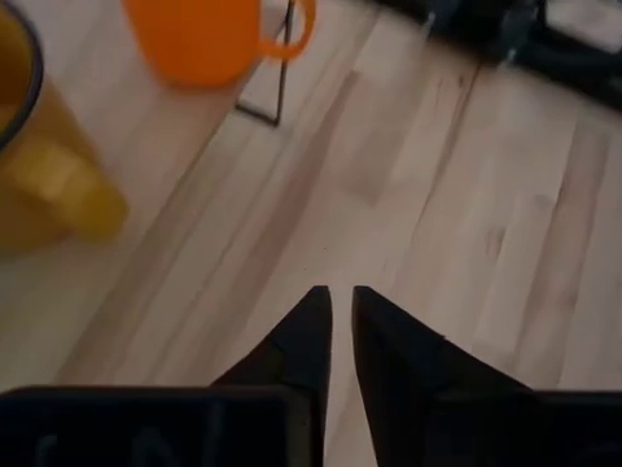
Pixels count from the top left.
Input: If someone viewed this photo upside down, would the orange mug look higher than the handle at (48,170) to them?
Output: no
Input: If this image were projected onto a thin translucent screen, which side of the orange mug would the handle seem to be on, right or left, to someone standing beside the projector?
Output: left
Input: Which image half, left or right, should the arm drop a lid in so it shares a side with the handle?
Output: left
